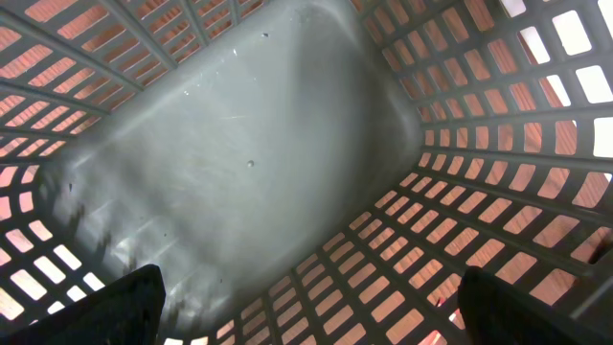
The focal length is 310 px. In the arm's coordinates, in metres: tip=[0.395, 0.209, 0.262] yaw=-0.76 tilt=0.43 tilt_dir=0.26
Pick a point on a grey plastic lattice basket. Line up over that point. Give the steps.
Grey plastic lattice basket: pixel (479, 192)
Spot straight below the gripper: (254, 184)
Error right in the image: about 0.177 m
Error up in the image: about 0.004 m
Image right, in the arm's axes = (cos(yaw), sin(yaw)) = (cos(-0.76), sin(-0.76)) = (0.725, -0.689)
Image up, in the arm's axes = (-sin(yaw), cos(yaw)) = (0.689, 0.725)
Move = error right * image right + error up * image up = 0.177 * (0.725, -0.689) + 0.004 * (0.689, 0.725) = (0.131, -0.119) m
Goal = tip + move = (0.395, 0.209) + (0.131, -0.119) = (0.526, 0.090) m
Distance to move = sqrt(0.131^2 + (-0.119)^2) = 0.177 m
Lined up to begin with (within 0.02 m)? 0.177 >= 0.02, so no
